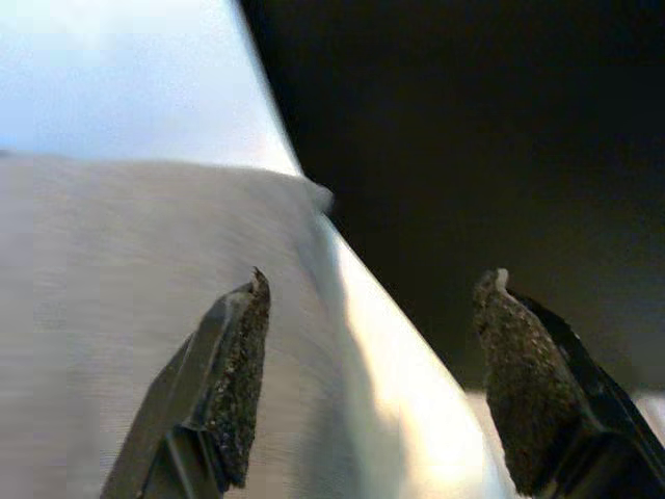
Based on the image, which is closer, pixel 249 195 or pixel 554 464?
pixel 554 464

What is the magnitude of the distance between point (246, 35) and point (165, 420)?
32.2cm

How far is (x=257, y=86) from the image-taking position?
13.68 inches

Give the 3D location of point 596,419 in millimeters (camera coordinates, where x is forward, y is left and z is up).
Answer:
(69, -43, -29)

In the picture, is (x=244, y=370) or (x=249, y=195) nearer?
(x=244, y=370)

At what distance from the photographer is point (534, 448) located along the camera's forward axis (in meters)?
0.08

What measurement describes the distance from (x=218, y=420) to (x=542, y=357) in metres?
0.06

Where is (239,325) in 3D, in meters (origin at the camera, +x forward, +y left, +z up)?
(0.086, 0.019, -0.017)

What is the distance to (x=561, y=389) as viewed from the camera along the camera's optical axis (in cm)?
7.6

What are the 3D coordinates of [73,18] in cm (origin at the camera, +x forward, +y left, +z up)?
(28.6, 17.7, 15.4)

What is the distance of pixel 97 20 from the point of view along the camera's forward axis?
29.1 cm

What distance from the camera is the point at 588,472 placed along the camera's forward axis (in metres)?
0.07

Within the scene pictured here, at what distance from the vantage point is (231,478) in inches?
3.21

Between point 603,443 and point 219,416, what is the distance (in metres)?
0.07

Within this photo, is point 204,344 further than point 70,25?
No

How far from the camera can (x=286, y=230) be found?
219mm

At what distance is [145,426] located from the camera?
7.0 cm

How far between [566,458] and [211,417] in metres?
0.06

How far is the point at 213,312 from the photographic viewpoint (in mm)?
93
